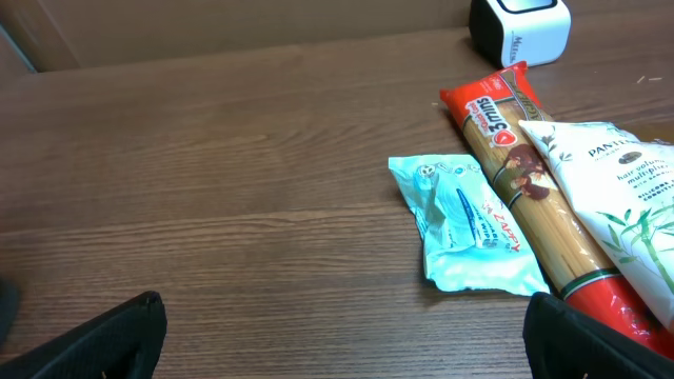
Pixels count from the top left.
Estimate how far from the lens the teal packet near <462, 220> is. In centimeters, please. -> 24.5cm
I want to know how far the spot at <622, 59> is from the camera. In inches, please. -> 17.3in
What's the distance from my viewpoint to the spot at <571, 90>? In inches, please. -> 15.8in
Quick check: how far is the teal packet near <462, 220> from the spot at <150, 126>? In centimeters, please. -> 39.8cm
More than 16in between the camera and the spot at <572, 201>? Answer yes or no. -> no
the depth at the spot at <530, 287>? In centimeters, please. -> 22.9cm
